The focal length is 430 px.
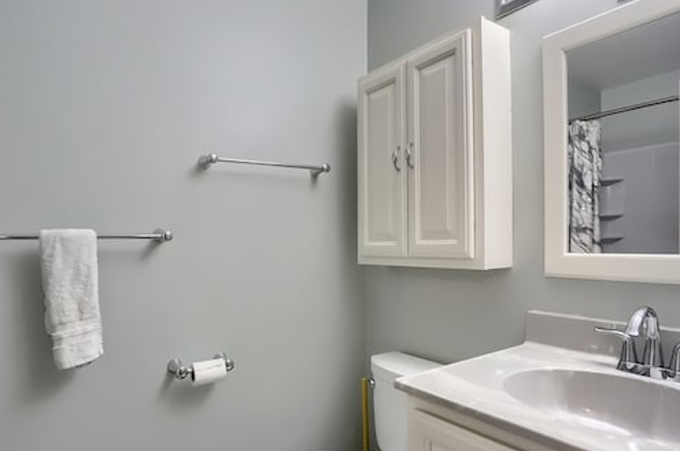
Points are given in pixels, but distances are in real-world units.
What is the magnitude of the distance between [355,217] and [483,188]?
733 mm

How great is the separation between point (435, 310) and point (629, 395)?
0.72m

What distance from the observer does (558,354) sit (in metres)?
1.18

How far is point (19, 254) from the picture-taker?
1281 millimetres

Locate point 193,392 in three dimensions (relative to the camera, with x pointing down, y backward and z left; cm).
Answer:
(60, -153, 52)

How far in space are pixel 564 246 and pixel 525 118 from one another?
0.41 meters

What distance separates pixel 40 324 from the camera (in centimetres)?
129

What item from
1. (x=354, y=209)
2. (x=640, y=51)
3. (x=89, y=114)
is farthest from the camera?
(x=354, y=209)

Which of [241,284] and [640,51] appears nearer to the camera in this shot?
[640,51]

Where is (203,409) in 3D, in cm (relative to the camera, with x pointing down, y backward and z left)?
(67, -154, 50)

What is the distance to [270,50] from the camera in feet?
5.72

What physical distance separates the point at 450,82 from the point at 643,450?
1100 millimetres

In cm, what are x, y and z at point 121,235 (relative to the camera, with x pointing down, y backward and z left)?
(3, -140, 71)

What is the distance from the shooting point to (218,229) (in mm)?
1597

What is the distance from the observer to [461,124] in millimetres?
1352

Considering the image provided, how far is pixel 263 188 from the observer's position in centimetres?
170

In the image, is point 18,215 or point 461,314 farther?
point 461,314

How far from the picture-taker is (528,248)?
4.36ft

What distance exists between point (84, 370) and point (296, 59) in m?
1.38

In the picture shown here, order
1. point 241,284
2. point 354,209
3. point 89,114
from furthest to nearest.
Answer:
point 354,209, point 241,284, point 89,114

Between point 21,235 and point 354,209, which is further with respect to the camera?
point 354,209

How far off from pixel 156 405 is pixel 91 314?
418mm

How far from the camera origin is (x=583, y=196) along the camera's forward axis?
1204 millimetres
